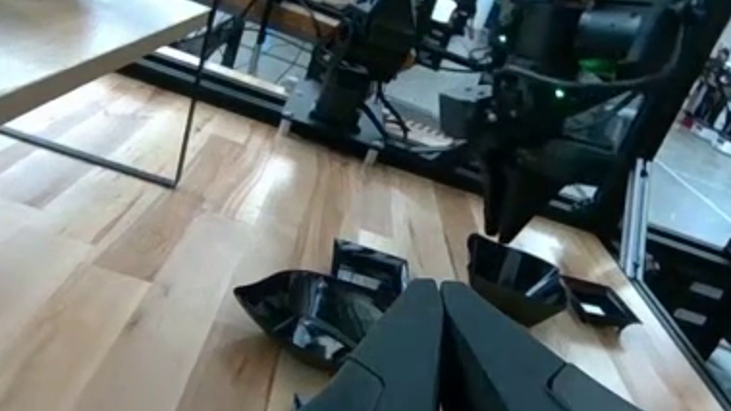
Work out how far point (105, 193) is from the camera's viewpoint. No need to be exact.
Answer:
Along the camera's viewing axis, point (105, 193) is 488mm out.
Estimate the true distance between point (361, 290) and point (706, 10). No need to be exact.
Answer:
distance from point (361, 290) to point (706, 10) is roughly 568mm
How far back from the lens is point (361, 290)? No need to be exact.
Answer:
Point (361, 290) is at a depth of 423mm.
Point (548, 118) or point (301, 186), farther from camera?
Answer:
Between point (548, 118) and point (301, 186), the one lying at greater depth is point (301, 186).
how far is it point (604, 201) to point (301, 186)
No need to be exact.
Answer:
The distance separating point (604, 201) and point (301, 186) is roughly 449mm.
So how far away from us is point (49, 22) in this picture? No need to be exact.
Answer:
Relative to the camera, point (49, 22) sits at a depth of 318mm.
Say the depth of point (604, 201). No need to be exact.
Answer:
The camera is separated from point (604, 201) by 850mm.
